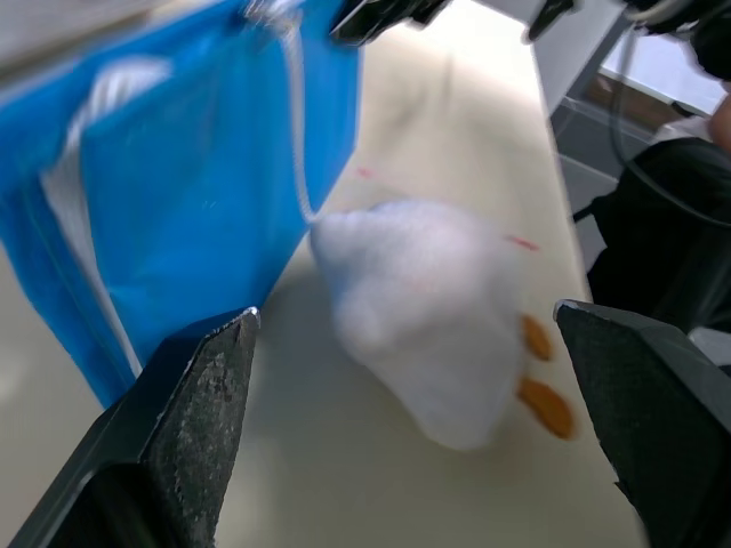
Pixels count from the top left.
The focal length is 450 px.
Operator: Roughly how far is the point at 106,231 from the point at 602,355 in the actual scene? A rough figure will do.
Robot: 9cm
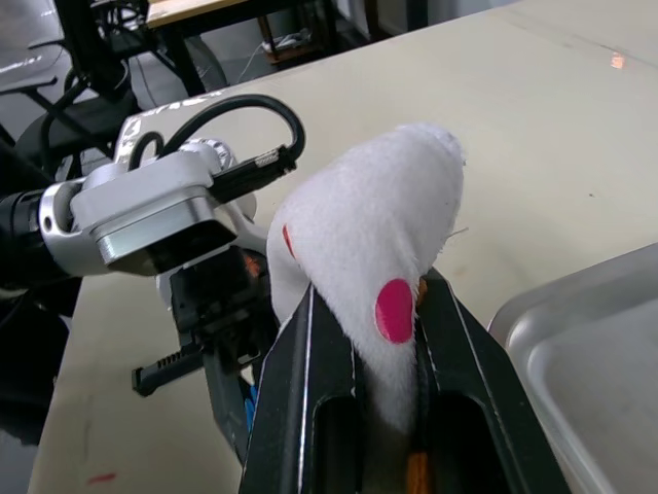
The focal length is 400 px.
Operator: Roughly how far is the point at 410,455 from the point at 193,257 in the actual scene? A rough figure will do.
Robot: 13cm
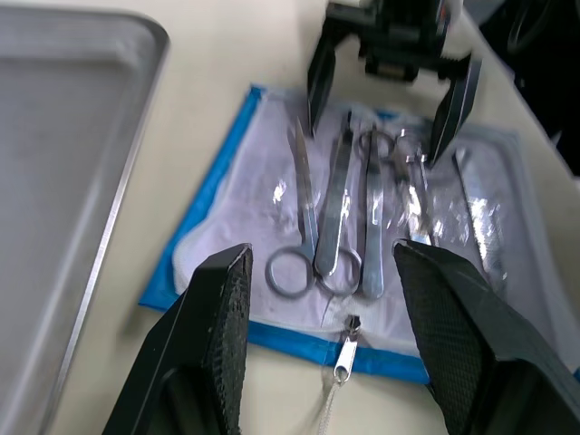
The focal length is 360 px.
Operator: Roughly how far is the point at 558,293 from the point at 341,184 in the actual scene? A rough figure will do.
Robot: 12cm
